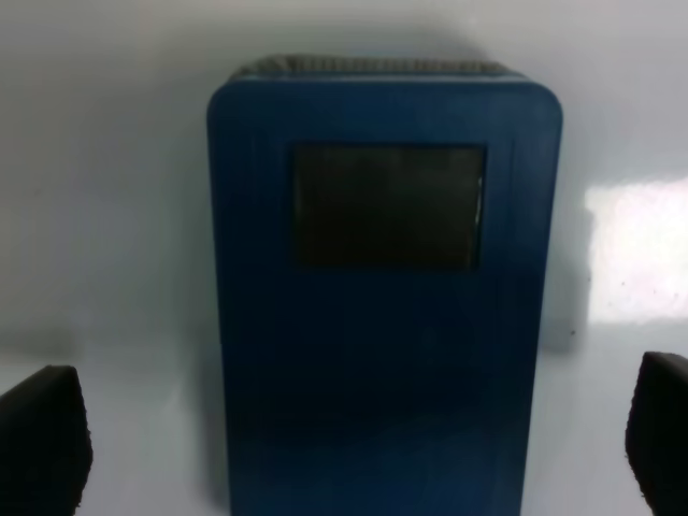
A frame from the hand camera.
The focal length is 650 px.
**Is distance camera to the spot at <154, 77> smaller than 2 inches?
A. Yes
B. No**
B

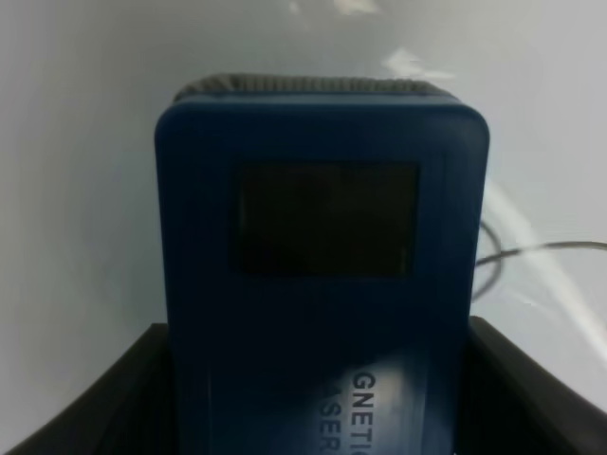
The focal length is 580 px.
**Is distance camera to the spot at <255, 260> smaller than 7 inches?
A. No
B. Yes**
B

